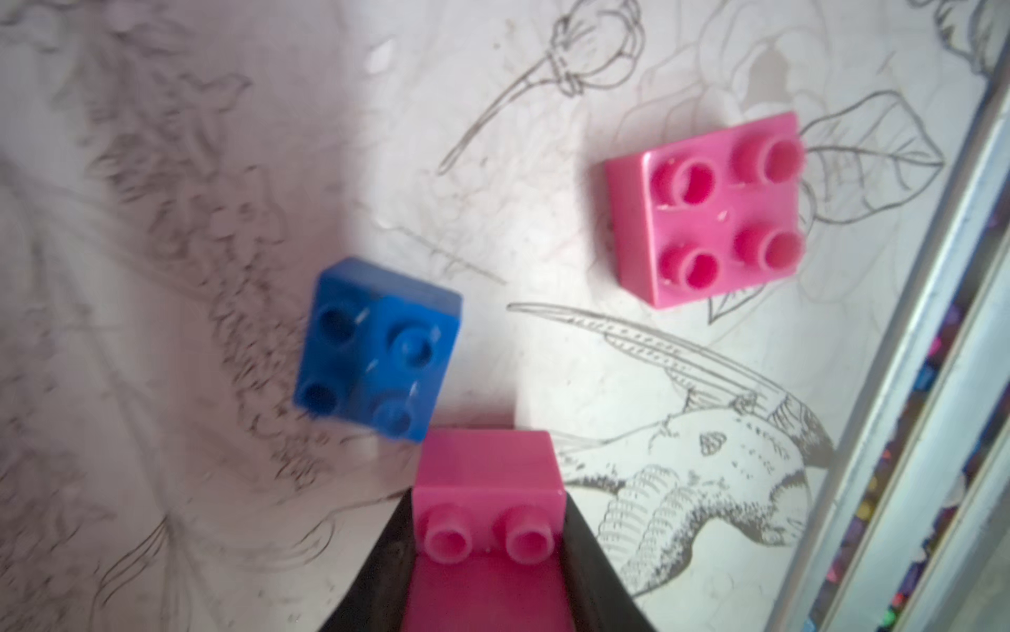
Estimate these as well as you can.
- If you swept your eyes up from the bottom edge of the picture, which of the blue brick @ (x=384, y=323) or the pink lego brick @ (x=489, y=488) would you come to first?
- the pink lego brick
- Reading the picture as a north-up map, is the pink lego brick @ (x=489, y=488) further north than the blue brick @ (x=384, y=323)?
- no
